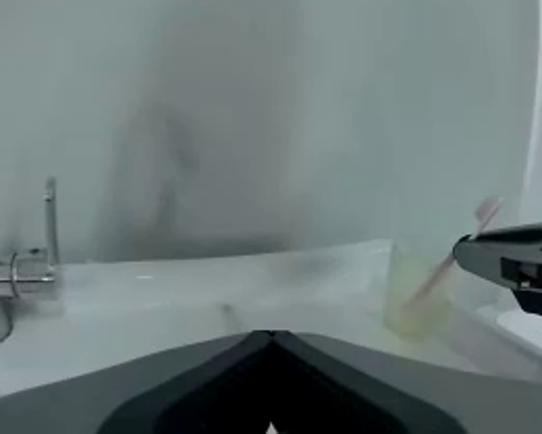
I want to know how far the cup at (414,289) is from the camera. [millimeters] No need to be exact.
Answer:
About 326 mm
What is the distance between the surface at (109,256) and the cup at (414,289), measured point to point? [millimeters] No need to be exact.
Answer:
About 417 mm
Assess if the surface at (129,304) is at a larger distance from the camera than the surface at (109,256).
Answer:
Nope
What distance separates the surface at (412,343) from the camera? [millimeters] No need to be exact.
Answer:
About 335 mm
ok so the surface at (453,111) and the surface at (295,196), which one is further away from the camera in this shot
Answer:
The surface at (453,111)
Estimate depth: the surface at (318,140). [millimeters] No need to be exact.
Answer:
About 535 mm
